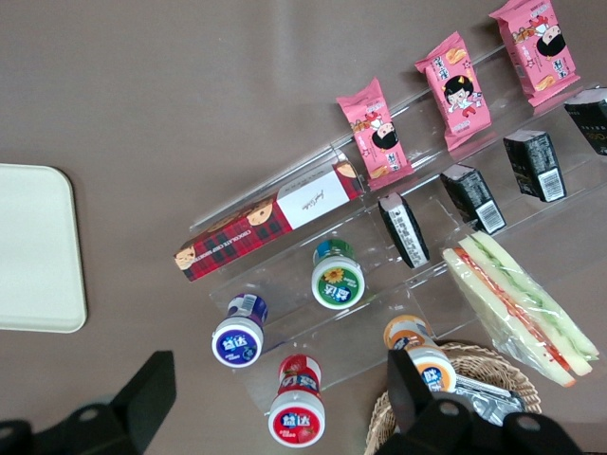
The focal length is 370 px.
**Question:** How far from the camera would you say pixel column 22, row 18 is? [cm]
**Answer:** 47.5 centimetres.

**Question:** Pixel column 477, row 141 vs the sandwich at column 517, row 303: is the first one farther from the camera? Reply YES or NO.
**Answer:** YES.

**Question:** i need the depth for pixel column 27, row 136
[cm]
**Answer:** 51.5 centimetres.

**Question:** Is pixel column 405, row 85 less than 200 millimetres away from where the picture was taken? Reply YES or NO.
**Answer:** NO.

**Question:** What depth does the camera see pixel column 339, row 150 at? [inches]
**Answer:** 19.8 inches.

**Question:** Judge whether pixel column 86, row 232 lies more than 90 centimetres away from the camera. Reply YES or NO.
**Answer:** NO.

